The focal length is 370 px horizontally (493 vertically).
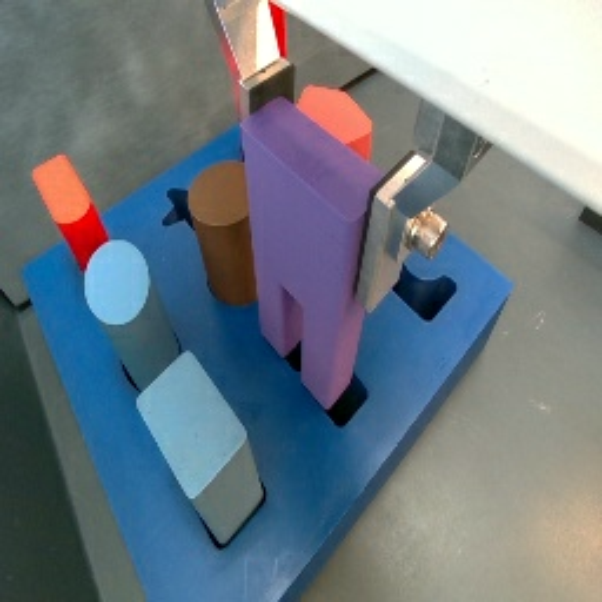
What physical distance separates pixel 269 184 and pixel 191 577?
128 millimetres

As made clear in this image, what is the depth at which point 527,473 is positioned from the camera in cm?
21.9

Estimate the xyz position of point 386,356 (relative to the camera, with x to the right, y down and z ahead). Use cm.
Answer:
(5.2, 2.2, 20.5)

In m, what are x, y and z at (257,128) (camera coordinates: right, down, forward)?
(-0.014, -0.050, 0.139)

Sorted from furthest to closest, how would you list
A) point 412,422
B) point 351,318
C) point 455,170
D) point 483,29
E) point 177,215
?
1. point 177,215
2. point 412,422
3. point 351,318
4. point 455,170
5. point 483,29

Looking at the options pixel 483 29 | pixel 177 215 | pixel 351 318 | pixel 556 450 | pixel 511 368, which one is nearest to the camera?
pixel 483 29

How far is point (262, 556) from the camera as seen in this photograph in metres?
0.160

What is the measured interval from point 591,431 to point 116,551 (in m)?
0.294

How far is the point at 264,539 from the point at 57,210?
16.6 cm

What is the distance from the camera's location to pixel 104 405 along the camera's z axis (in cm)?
19.6

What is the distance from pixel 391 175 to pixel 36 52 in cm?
31.7

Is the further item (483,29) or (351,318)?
(351,318)

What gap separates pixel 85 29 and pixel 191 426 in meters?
0.299

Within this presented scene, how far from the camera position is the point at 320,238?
131 mm

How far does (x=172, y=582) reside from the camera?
15.5 cm

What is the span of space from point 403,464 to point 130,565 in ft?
0.542

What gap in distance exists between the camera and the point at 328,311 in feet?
0.496

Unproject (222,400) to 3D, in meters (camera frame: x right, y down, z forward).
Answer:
(-0.028, 0.028, 0.142)

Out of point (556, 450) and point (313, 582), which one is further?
point (556, 450)

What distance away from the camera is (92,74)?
0.309m

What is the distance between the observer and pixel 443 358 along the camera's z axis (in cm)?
20.2

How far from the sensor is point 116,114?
32.0 centimetres

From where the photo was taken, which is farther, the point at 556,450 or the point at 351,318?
the point at 556,450
